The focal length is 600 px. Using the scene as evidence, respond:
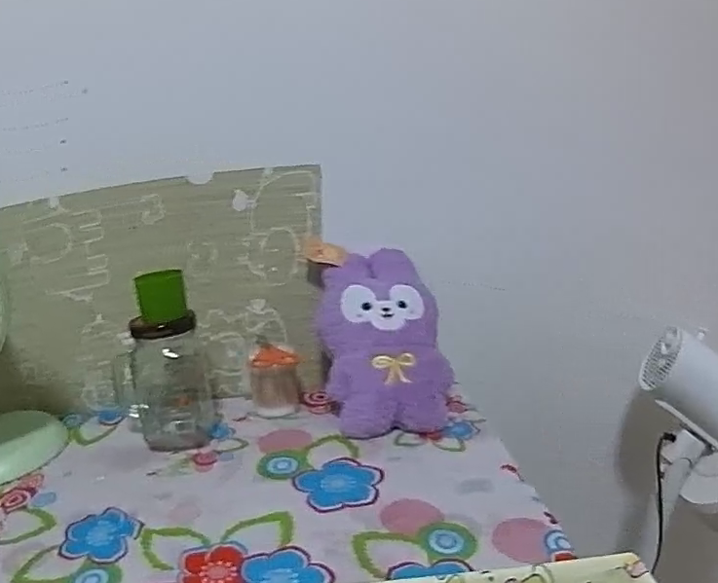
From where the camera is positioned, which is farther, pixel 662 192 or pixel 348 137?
pixel 662 192

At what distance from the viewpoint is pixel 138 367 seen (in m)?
0.578

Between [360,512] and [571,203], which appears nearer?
[360,512]

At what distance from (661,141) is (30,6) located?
32.36 inches

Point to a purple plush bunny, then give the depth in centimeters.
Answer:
[385,346], 63.1 centimeters

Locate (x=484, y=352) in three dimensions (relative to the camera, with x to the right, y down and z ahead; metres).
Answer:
(0.167, 0.076, 0.786)

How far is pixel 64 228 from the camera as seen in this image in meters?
0.672

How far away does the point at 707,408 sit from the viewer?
0.650m

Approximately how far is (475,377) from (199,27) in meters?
0.562

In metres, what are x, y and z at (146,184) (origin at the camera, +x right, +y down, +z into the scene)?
(-0.244, -0.137, 0.680)

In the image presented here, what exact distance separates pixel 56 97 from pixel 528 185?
0.584 meters

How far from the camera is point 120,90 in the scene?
25.59 inches

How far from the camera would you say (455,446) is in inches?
23.50

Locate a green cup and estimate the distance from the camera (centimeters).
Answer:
[161,297], 58.0 centimeters

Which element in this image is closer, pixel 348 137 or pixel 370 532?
pixel 370 532

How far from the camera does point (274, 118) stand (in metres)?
0.687

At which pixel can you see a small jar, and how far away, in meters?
(273,381), 0.665 meters

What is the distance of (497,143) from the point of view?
0.732 meters

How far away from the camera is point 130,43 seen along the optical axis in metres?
0.639

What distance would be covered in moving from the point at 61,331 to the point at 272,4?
1.580 feet
